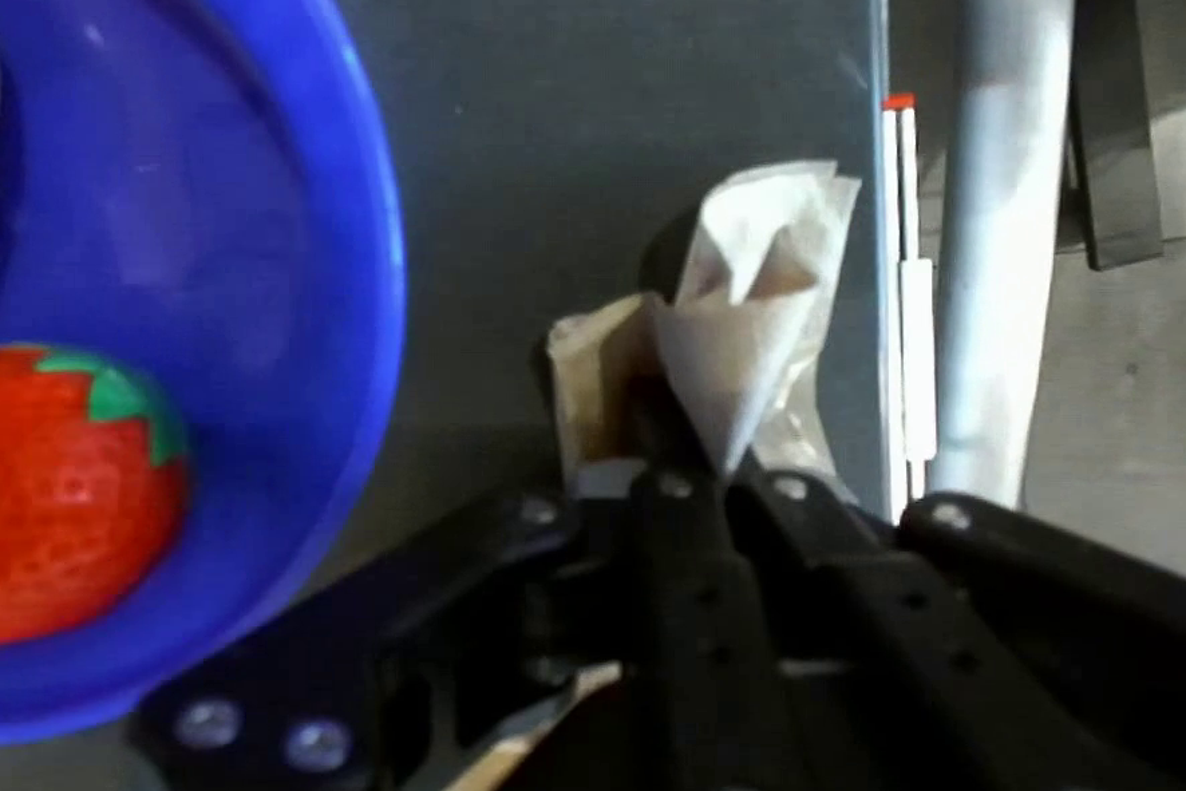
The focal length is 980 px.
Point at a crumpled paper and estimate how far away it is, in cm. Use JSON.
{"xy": [758, 309], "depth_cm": 13.6}
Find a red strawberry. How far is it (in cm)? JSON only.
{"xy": [27, 507], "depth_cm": 13.1}
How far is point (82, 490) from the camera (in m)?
0.135
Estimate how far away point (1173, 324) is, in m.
1.059
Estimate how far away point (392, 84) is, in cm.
15.9
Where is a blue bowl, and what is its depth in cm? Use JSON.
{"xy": [378, 268], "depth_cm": 12.4}
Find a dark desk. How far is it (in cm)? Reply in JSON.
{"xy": [516, 26], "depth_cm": 15.6}
